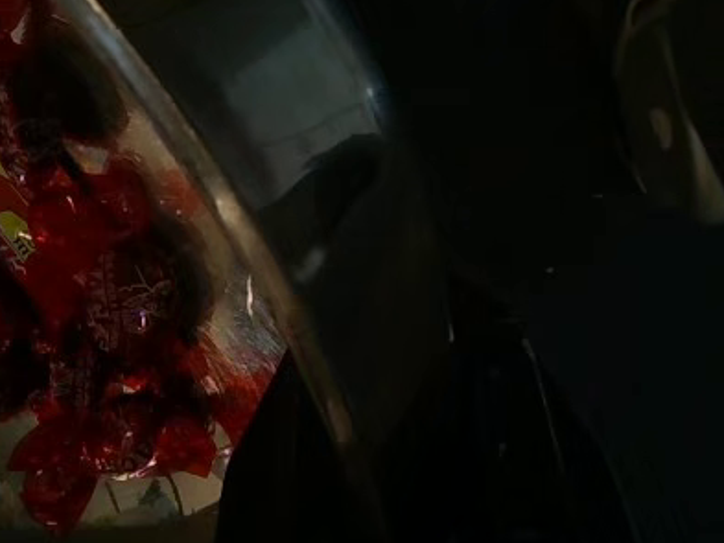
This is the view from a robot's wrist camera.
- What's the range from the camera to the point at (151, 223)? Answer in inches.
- Around 6.2in
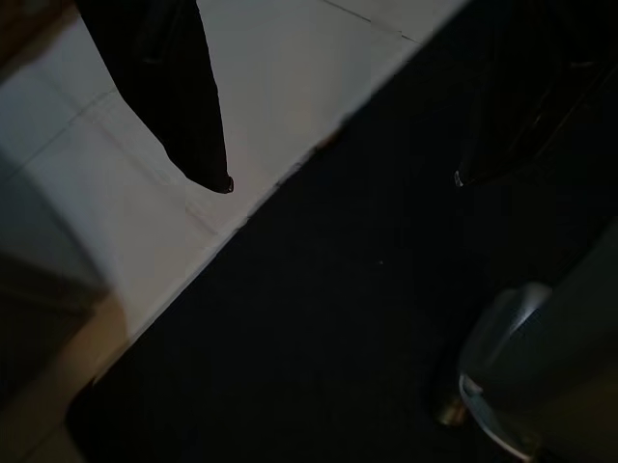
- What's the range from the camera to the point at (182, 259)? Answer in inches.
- Around 28.9in
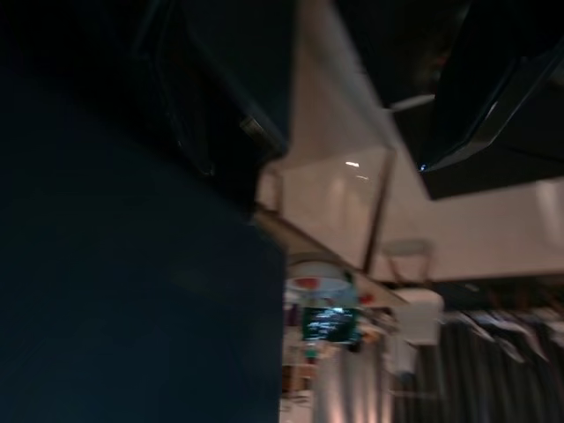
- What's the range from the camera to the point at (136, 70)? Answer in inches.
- Around 2.9in
